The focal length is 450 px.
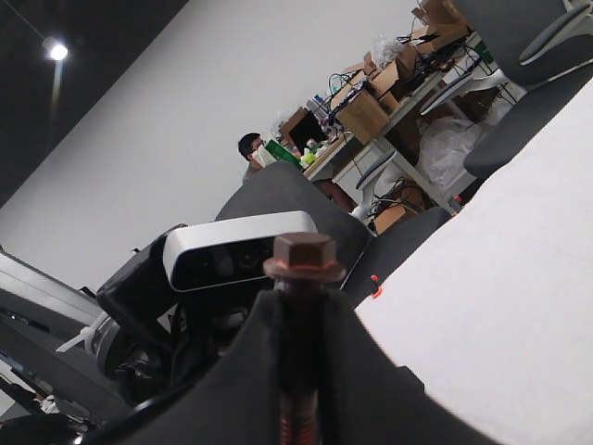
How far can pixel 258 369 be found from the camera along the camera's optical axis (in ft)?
0.268

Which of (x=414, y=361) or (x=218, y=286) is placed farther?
(x=414, y=361)

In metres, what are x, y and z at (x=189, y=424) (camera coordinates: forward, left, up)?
(0.065, 0.016, -0.031)

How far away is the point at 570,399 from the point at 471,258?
0.769 ft

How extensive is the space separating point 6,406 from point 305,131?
253.1cm

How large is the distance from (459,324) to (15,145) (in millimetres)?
4113

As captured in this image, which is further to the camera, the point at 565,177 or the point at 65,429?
the point at 65,429

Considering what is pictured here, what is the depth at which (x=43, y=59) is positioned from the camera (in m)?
3.568

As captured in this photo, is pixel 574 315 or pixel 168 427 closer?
pixel 168 427

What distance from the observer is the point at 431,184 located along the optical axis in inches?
91.50

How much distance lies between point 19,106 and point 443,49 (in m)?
3.257

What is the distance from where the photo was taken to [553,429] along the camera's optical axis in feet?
0.945

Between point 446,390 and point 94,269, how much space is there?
3.905 meters

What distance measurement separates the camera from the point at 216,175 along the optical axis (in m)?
3.644

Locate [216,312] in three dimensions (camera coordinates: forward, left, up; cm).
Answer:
(21.2, 3.9, -5.2)

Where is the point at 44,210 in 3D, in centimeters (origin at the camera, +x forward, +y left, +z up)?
(376.0, 210.1, -7.9)

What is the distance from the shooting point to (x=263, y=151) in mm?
3072

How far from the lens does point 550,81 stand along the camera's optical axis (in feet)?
5.078

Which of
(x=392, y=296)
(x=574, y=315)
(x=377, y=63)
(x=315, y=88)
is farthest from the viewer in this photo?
(x=315, y=88)

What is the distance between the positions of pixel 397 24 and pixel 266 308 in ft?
11.546

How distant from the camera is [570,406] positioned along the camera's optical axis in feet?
0.952

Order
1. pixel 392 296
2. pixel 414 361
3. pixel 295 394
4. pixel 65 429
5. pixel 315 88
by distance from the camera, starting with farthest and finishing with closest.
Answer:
pixel 315 88, pixel 65 429, pixel 392 296, pixel 414 361, pixel 295 394

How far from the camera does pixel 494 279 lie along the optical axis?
0.456 m
